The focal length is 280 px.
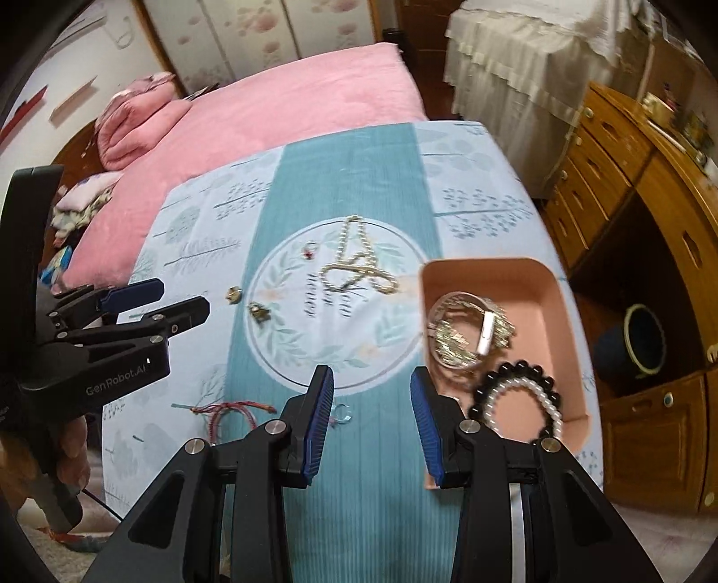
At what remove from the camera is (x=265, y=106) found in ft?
2.833

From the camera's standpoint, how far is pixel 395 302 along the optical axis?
267mm

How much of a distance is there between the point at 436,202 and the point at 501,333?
182 millimetres

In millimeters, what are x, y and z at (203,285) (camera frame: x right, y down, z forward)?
(-222, -31, 316)

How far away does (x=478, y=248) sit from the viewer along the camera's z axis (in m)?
0.279

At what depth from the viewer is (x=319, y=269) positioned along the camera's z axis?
0.295 meters

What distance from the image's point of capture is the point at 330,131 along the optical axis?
644mm

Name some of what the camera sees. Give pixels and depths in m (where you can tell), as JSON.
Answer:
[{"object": "white pearl bracelet", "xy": [545, 399]}, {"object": "wooden desk", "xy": [651, 189]}, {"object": "pink tray", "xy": [557, 292], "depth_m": 0.204}, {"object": "bin", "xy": [642, 337]}, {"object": "small ring", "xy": [342, 413]}, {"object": "black bead bracelet", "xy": [516, 381]}]

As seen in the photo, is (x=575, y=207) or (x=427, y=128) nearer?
(x=427, y=128)

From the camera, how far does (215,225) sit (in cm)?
36.3

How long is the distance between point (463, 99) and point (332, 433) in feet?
6.153

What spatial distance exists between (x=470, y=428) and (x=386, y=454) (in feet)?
0.519

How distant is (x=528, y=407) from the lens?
0.664ft

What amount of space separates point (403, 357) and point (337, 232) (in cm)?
16.6

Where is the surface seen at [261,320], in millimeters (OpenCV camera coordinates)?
(-117, 13, 279)

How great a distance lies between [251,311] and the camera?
0.281 meters

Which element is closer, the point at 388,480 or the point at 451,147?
the point at 388,480

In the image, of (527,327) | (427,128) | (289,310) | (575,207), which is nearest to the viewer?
(527,327)
